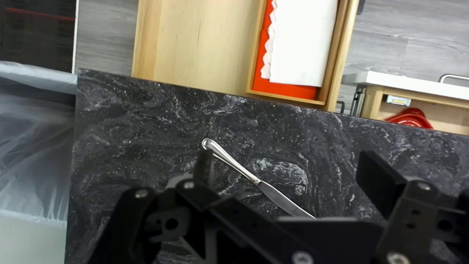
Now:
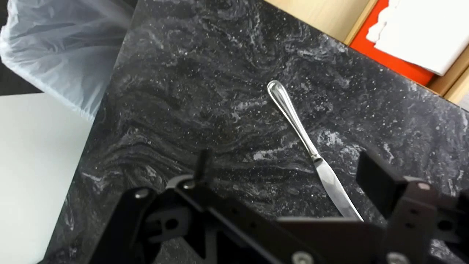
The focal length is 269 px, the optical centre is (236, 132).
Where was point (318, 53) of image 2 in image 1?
[228, 108]
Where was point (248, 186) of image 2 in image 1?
hidden
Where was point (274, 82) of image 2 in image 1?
[206, 139]
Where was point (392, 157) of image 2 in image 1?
[307, 160]
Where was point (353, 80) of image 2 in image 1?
[259, 118]
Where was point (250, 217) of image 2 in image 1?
on the gripper
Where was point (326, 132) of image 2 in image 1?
[257, 161]
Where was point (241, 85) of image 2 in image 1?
[182, 150]
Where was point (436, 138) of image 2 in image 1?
[328, 137]
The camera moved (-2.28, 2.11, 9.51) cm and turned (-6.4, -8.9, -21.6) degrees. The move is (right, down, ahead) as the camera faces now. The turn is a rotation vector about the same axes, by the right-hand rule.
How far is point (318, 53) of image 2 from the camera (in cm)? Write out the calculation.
Same point in image 1: (228, 108)
Lens distortion: small
Corrected for the turn = (228, 108) rotated by (6.4, 8.9, 21.6) degrees = (285, 84)
Shift in x = 285 - 318 = -33 px
Pixels from centre = 285 - 236 = 49 px
Depth = (focal length * move right - pixels from centre * move ahead) / shift = (269 * (-2.28) - 49 * 9.51) / (-33) = (-613.32 - 465.99) / (-33) = -1079.31 / (-33) = 32.7 cm
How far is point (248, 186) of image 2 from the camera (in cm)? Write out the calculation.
Same point in image 1: hidden, so can't triangulate
Depth: about 38.0 cm
